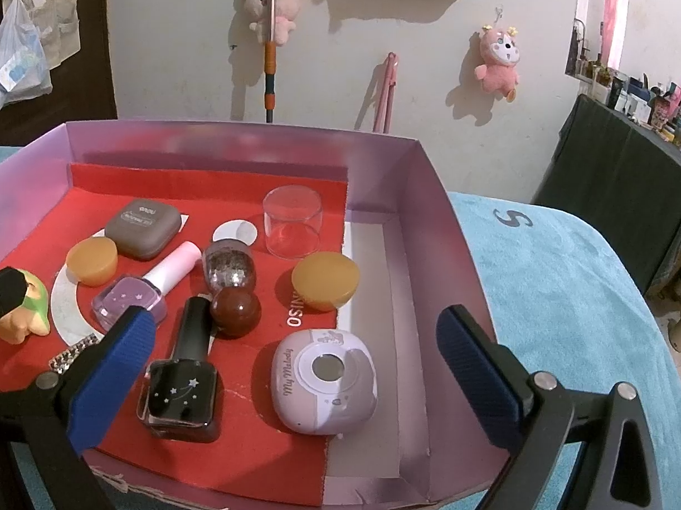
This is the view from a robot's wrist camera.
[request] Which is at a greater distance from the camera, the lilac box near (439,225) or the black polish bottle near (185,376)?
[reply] The farther one is the lilac box.
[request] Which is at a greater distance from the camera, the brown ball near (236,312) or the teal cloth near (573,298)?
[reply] The farther one is the teal cloth.
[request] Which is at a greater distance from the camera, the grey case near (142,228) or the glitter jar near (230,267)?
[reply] The farther one is the grey case.
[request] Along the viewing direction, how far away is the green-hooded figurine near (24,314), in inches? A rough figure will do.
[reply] Somewhere near 5 in.
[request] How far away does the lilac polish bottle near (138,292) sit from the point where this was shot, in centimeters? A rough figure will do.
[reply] 17 cm from the camera.
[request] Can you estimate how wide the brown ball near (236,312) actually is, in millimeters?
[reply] My estimate is 26 mm.
